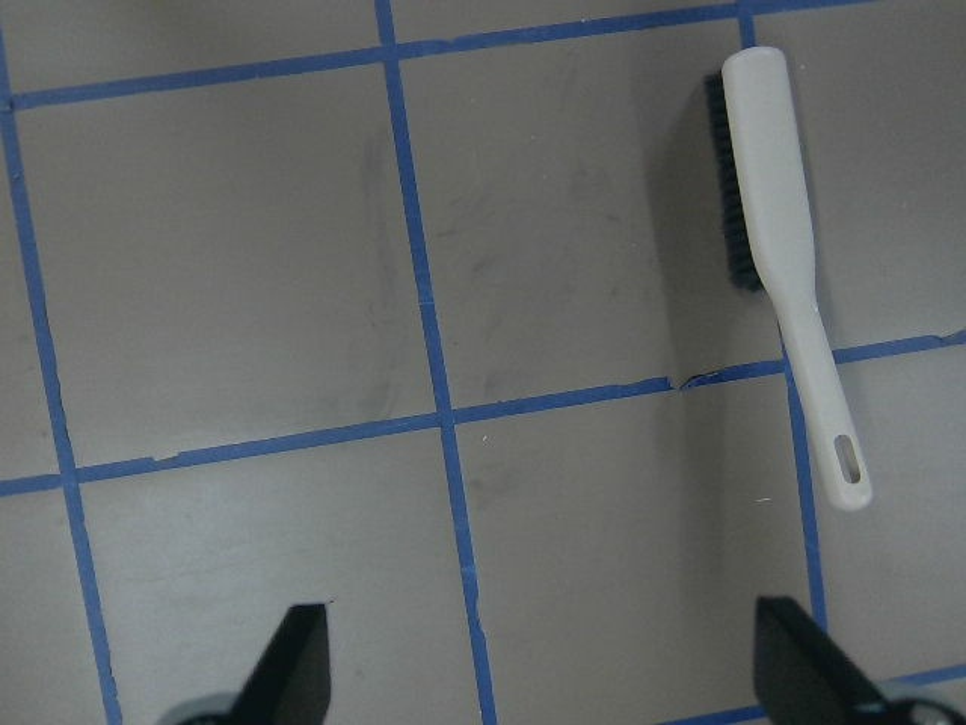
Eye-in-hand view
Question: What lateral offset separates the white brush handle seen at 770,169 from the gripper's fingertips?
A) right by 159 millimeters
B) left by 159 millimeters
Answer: A

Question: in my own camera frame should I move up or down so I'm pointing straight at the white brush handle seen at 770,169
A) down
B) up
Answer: B

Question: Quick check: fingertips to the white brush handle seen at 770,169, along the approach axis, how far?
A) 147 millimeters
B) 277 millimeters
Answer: B

